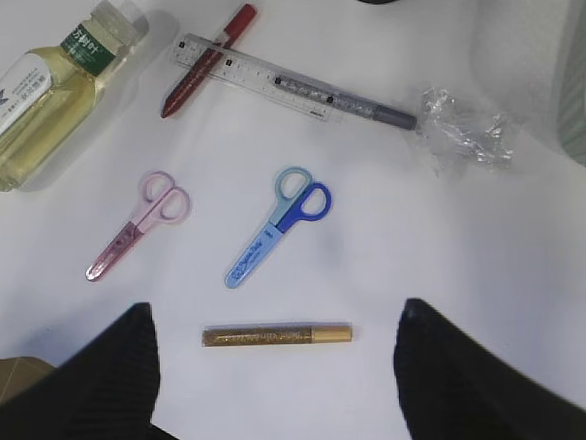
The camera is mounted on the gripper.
Q: What is the dark red pen's position relative to the fingertips, in the tool frame? Report lengths in centimeters. No need to be exact. Just the number. Positive means right and up and forward.
A: -2, 5, 37
Q: Relative to where the hand is now, is the scissors seen at (290, 212) left or right?
A: right
Q: How far ahead of the fingertips is the scissors seen at (290, 212), measured along the gripper's pointing direction? Report lengths in centimeters. No need to be exact. Just the number.
A: 28
